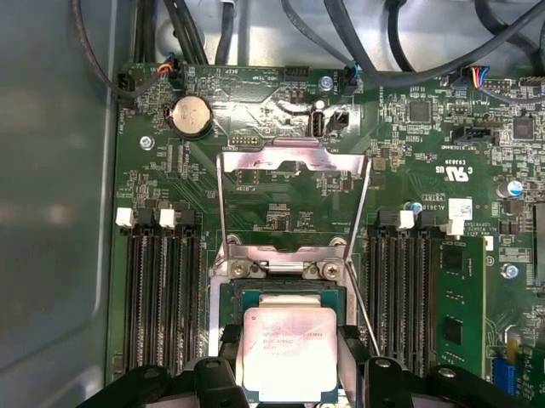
Pixel (40, 81) has a depth from the camera of 0.120 meters.
The thin lever rod at (363, 309) has a depth from the camera of 0.175 meters.
Pixel (367, 344) has a depth from the camera of 0.175 meters.
Pixel (286, 269) has a depth from the camera of 0.172 meters.
Pixel (66, 233) has a depth from the camera of 0.140 meters.
